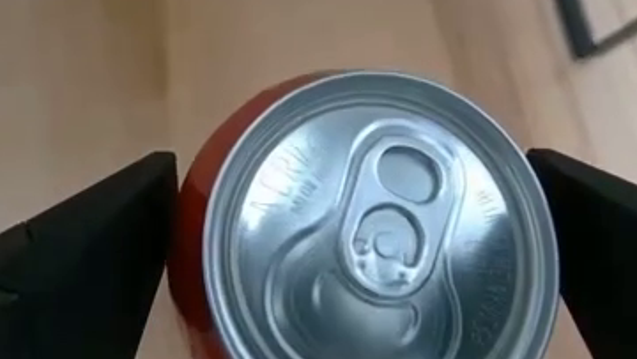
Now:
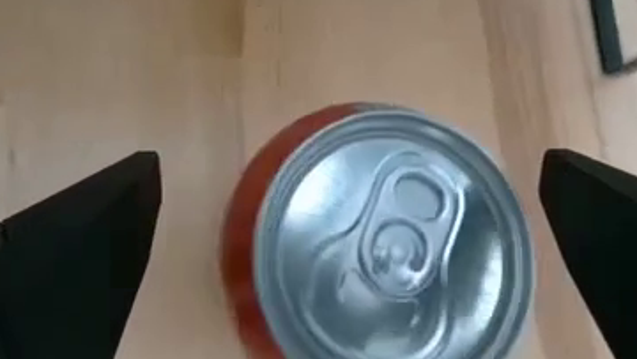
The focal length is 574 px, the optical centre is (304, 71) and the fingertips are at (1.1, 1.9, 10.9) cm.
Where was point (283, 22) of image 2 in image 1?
[212, 51]
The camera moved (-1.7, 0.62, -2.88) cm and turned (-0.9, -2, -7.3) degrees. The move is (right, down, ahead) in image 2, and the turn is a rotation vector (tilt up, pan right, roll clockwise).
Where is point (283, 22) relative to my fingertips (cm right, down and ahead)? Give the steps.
Same point in image 1: (212, 51)
Lens distortion: small
Corrected for the turn = (212, 51) rotated by (0.9, 2, 7.3) degrees = (236, 32)
Disparity in x = 236 − 283 = -47 px
Pixels from centre = 236 − 304 = -68 px
Depth = (focal length × move right − pixels from centre × move ahead) / disparity = (574 × (-1.7) − (-68) × (-2.88)) / (-47) = (-975.8 − 195.84) / (-47) = -1171.64 / (-47) = 24.9 cm
Right of the camera = (x − centre x) × depth / focal length = (283 − 304) × 24.9 / 574 = -0.9 cm
Down from the camera = (y − centre y) × depth / focal length = (22 − 71) × 24.9 / 574 = -2.1 cm
From the fingertips = (right, down, depth) − fingertips = (-0.9, -2.1, 24.9) − (1.1, 1.9, 10.9) = (-2.0, -4.0, 14.0) cm
Would closing now pinch that exact spot? no
